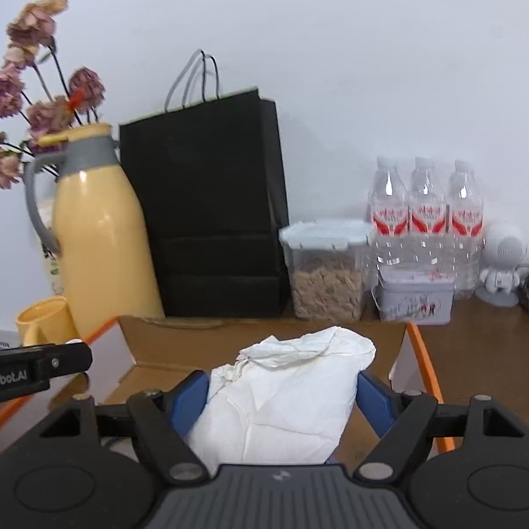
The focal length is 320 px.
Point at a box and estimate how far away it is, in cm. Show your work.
Position in the image: (326, 254)
Edge pixels: (287, 270), (368, 270)
Span in the image = 368 − 287 = 81 px
True span ≈ 11.0 cm
Distance from the camera = focal length × true span ÷ span in the image = 320 × 11.0 ÷ 81 = 43.5 cm
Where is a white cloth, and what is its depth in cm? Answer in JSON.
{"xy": [280, 405], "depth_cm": 12.9}
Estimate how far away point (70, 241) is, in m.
0.34
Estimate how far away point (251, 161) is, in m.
0.40
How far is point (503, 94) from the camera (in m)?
0.37
